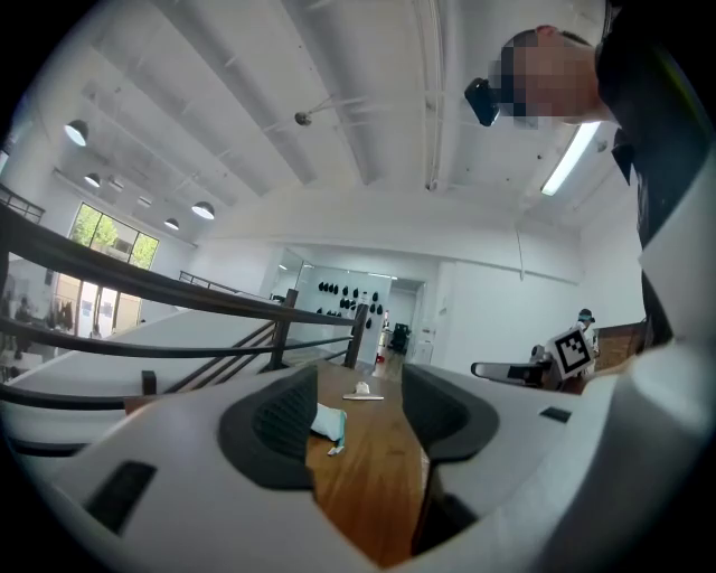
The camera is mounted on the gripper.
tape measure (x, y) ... not found
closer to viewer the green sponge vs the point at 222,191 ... not visible
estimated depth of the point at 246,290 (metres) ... 3.36
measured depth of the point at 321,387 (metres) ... 0.64
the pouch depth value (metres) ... 0.37
